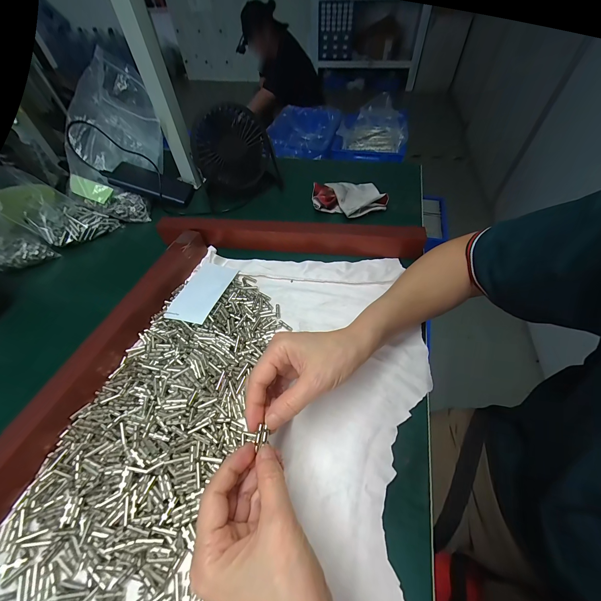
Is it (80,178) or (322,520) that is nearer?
(322,520)

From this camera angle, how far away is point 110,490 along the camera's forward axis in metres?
0.228

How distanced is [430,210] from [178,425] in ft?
5.417

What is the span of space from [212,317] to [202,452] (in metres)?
0.148

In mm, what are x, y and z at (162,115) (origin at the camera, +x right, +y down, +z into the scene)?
(-226, -303, 436)

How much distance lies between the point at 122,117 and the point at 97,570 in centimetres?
60.2

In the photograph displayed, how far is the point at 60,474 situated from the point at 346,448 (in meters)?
0.263

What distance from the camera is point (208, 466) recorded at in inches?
9.25

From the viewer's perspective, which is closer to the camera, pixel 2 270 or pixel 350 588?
pixel 350 588

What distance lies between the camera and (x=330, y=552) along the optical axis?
20.2 centimetres

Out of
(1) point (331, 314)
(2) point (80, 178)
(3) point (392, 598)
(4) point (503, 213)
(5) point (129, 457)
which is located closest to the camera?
(3) point (392, 598)

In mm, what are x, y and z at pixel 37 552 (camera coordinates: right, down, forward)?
(-211, 202, 213)

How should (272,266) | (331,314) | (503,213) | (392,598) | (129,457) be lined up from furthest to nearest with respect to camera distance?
1. (503,213)
2. (272,266)
3. (331,314)
4. (129,457)
5. (392,598)

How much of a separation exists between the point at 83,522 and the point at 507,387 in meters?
1.103

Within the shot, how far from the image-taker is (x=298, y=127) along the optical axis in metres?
1.411

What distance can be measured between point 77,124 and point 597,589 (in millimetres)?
767

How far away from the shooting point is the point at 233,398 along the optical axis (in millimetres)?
275

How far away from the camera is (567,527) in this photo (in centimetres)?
17.7

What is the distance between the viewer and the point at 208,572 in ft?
0.478

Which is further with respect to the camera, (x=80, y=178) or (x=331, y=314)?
(x=80, y=178)

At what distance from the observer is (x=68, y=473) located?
0.791 ft

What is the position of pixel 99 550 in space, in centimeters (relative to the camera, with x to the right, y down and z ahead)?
(-15.8, 19.6, 20.8)

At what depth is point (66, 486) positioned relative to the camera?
9.31 inches
